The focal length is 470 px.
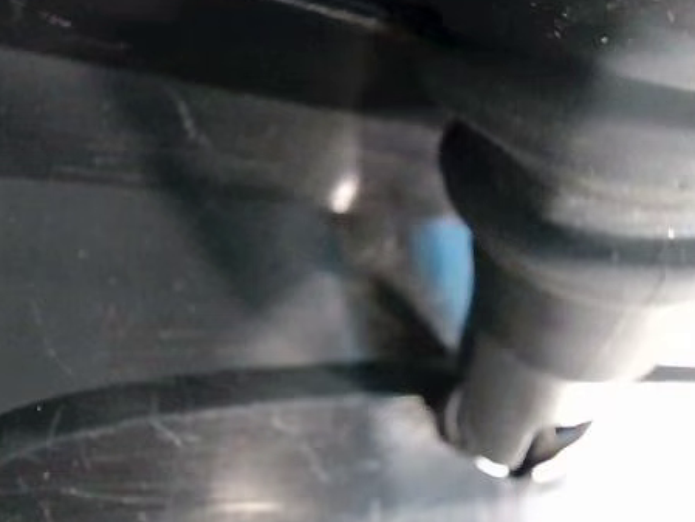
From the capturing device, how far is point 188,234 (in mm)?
96

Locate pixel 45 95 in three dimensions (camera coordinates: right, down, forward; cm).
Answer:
(-5.5, -3.0, 8.9)

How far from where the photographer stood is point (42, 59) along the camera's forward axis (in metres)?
0.088

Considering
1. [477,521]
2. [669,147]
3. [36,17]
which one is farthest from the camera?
[477,521]

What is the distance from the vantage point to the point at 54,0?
0.087 meters

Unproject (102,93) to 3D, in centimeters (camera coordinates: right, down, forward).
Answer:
(-4.6, -3.1, 9.1)

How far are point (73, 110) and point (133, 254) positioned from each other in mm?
28

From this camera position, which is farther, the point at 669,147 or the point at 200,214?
the point at 200,214

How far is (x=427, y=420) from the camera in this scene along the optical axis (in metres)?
0.110

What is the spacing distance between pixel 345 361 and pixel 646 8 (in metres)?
0.080

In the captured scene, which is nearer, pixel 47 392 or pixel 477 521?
pixel 47 392

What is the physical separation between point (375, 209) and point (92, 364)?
0.066 meters

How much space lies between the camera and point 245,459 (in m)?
0.100

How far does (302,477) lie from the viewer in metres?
0.104

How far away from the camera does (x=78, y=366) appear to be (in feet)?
0.297

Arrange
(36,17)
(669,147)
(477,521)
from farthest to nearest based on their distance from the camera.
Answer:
(477,521) > (36,17) > (669,147)

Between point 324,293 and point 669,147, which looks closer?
point 669,147

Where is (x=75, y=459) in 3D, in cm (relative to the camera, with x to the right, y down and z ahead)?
(-5.2, 3.8, 9.0)

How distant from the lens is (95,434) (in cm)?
9.1

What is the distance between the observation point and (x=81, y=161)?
0.298ft

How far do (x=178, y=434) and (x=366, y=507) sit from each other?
0.154ft

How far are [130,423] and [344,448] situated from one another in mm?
46

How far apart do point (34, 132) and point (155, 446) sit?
64 mm
